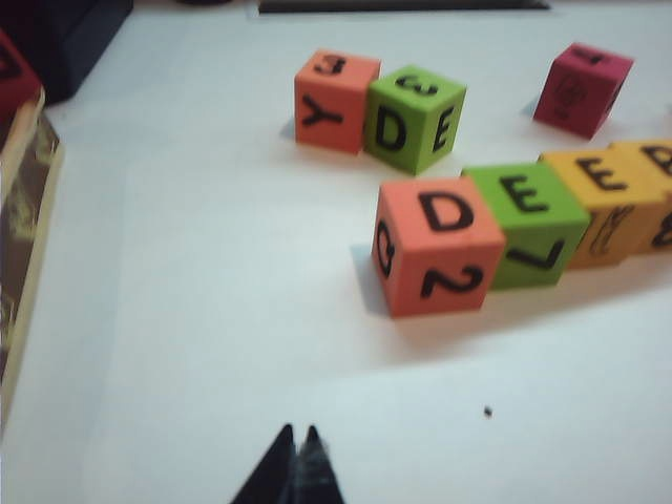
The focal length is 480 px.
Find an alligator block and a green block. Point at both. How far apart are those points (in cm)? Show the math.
Alligator block: at (610, 200), depth ~ 25.1 cm
Green block: at (529, 223), depth ~ 23.5 cm
Gap across the image ~ 5.0 cm
Depth gap = 25.1 - 23.5 = 1.6 cm
Distance = sqrt(gap across the image**2 + depth gap**2) = sqrt(5.0**2 + 1.6**2) = 5.2 cm
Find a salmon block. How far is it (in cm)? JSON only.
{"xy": [435, 247], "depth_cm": 21.9}
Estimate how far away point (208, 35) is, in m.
0.506
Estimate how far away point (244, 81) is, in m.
0.434
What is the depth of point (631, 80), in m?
0.478
